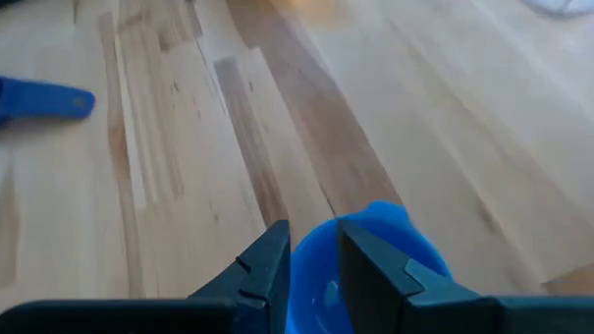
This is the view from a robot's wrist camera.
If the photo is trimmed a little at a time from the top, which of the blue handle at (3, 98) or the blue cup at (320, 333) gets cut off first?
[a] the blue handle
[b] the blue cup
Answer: [a]
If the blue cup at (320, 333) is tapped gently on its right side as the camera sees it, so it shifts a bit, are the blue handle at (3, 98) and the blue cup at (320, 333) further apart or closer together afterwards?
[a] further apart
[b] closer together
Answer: [b]
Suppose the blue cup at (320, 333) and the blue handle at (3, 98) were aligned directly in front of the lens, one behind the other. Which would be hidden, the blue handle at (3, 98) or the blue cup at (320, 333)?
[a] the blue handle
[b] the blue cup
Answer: [a]
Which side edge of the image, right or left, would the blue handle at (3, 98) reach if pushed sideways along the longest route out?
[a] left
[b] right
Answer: [b]
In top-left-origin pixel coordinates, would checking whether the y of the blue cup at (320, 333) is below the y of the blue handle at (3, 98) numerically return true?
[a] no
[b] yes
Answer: [a]
